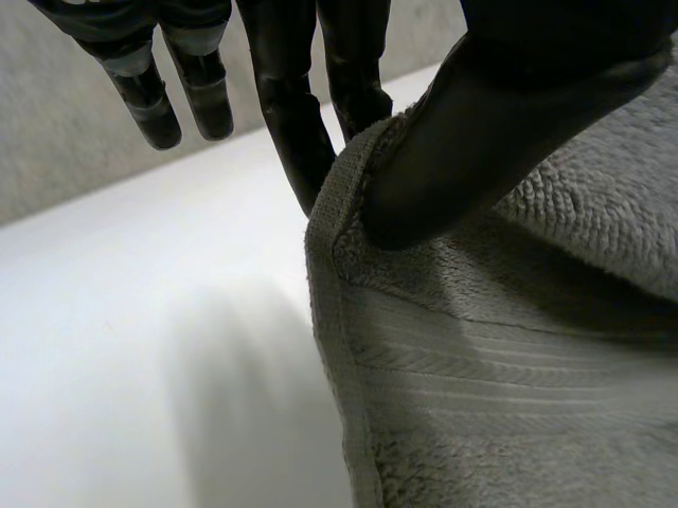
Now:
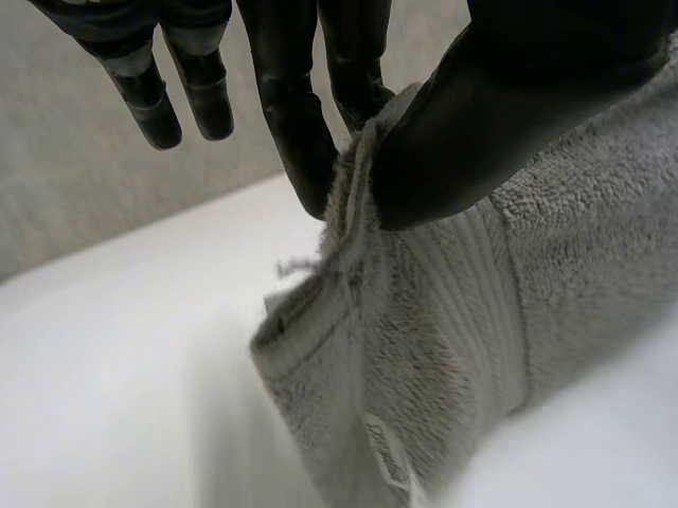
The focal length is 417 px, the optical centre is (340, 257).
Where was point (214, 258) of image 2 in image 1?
[107, 250]
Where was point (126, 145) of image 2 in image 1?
[0, 120]
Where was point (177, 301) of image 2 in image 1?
[57, 301]
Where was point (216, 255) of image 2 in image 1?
[110, 246]
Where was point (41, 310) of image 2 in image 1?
out of view
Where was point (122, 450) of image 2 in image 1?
out of view
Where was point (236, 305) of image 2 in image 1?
[124, 303]
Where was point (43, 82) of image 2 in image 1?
out of view
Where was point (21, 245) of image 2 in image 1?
out of view
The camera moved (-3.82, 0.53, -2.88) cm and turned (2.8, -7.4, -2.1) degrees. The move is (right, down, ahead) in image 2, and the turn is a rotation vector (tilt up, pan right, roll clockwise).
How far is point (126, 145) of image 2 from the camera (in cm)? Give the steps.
In image 1: (0, 120)
Lens distortion: small
With the camera's turn undone = (0, 120) rotated by (-2.8, 7.4, 2.1) degrees = (90, 143)
Parallax in x = 90 − 126 = -36 px
Pixels from centre = 90 − 340 = -250 px
Depth = (focal length × move right − pixels from centre × move ahead) / parallax = (417 × (-3.82) − (-250) × (-2.88)) / (-36) = (-1592.94 − 720) / (-36) = -2312.94 / (-36) = 64.2 cm
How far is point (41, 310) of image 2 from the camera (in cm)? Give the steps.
In image 1: out of view, so can't triangulate
Estimated depth ≈ 48.8 cm
